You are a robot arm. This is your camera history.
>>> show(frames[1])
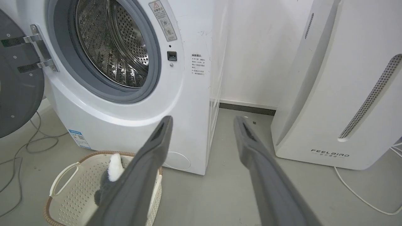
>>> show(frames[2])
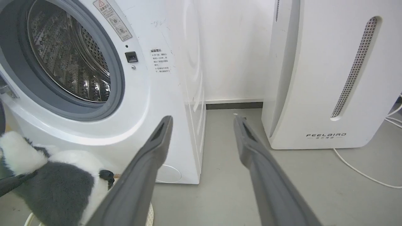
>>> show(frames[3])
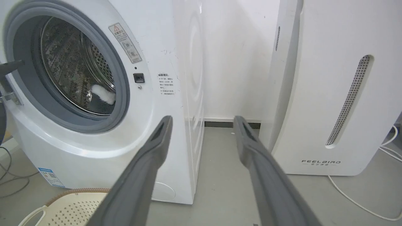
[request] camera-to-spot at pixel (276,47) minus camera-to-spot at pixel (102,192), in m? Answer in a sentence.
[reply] Measured from the camera, the spot at pixel (276,47) sits behind the spot at pixel (102,192) by 0.073 metres.
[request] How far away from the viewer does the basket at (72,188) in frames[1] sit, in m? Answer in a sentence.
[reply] Relative to the camera, the basket at (72,188) in frames[1] sits at a depth of 0.482 metres.
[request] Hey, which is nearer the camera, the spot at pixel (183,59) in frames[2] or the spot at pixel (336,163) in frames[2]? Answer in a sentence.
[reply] Checking the spot at pixel (183,59) in frames[2] against the spot at pixel (336,163) in frames[2], the one with less depth is the spot at pixel (183,59) in frames[2].
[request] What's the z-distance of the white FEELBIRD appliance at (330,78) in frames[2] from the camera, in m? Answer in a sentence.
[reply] The depth at the white FEELBIRD appliance at (330,78) in frames[2] is 0.439 metres.
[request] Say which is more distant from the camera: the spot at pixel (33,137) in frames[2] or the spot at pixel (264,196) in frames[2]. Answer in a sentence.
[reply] Of the spot at pixel (33,137) in frames[2] and the spot at pixel (264,196) in frames[2], the more remote from the camera is the spot at pixel (33,137) in frames[2].
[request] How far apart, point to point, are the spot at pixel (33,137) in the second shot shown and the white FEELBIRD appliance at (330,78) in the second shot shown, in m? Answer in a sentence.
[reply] Measured in 3D, the distance from the spot at pixel (33,137) in the second shot shown to the white FEELBIRD appliance at (330,78) in the second shot shown is 0.959 metres.
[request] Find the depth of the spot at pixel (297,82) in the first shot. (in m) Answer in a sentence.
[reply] From where the picture was taken, the spot at pixel (297,82) in the first shot is about 0.549 metres away.
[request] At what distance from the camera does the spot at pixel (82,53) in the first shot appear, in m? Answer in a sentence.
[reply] In camera coordinates, the spot at pixel (82,53) in the first shot has a depth of 0.516 metres.
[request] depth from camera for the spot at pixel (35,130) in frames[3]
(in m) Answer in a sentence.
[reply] The spot at pixel (35,130) in frames[3] is at a depth of 0.466 metres.
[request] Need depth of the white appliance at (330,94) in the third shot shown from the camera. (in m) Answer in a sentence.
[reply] The camera sees the white appliance at (330,94) in the third shot shown at a depth of 0.439 metres.
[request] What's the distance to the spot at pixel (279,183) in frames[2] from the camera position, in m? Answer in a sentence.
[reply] The spot at pixel (279,183) in frames[2] appears at a camera distance of 0.065 metres.
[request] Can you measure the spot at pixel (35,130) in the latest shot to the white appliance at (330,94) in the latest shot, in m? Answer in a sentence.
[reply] The direct distance between the spot at pixel (35,130) in the latest shot and the white appliance at (330,94) in the latest shot works out to 0.905 metres.
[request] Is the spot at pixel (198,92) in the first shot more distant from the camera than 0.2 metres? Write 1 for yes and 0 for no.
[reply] 1
